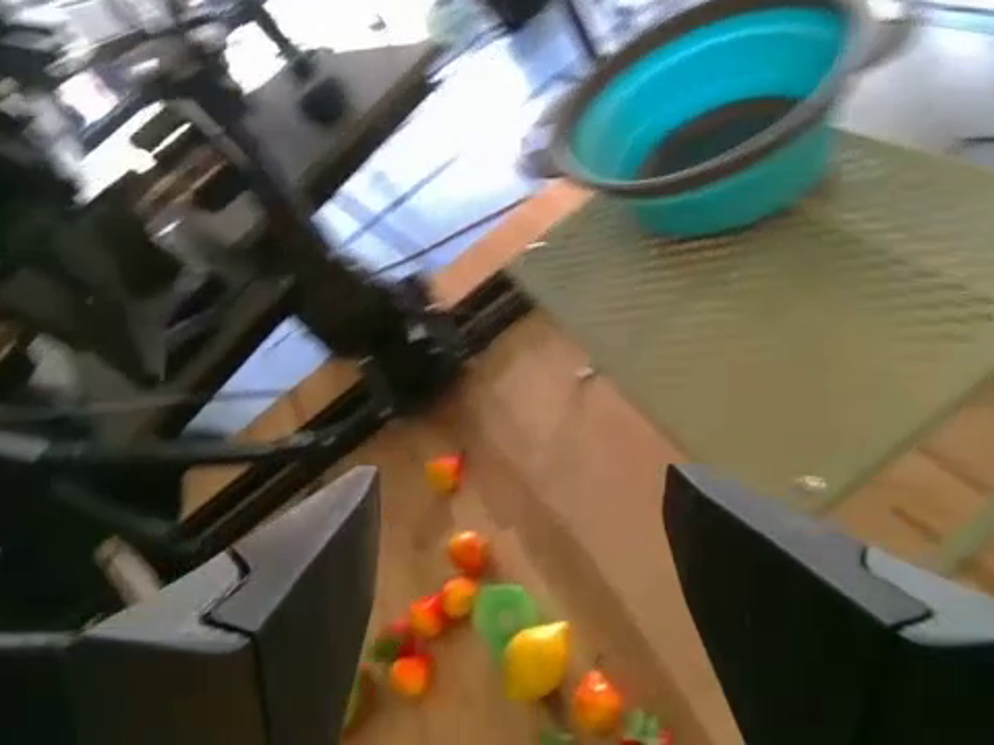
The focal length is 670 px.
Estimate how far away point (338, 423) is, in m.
0.81
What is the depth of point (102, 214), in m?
0.32
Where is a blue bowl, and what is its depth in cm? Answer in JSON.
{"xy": [694, 133], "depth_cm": 50.6}
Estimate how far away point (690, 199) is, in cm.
40.1
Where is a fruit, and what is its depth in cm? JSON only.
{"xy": [537, 648], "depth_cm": 46.6}
